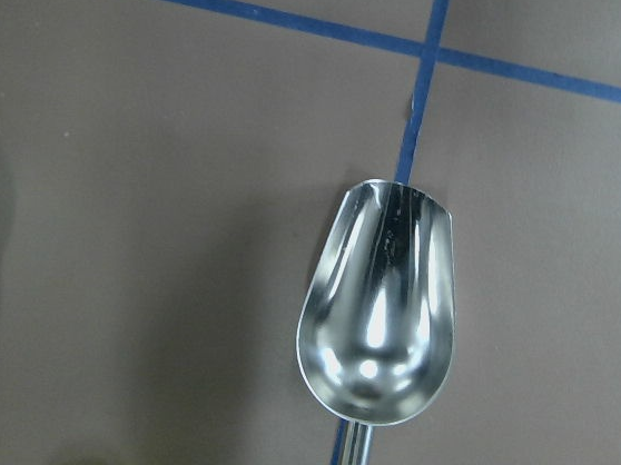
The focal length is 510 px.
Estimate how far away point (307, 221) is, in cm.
34.8
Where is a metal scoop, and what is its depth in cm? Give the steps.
Pixel: (376, 320)
Opposite edges: (375, 180), (375, 425)
Size in pixels = 425 - 180 = 245 px
Actual size ~ 15.1 cm
Distance = focal length * actual size / size in pixels = 510 * 15.1 / 245 = 31.4 cm
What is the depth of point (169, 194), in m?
0.345
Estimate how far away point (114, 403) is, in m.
0.350
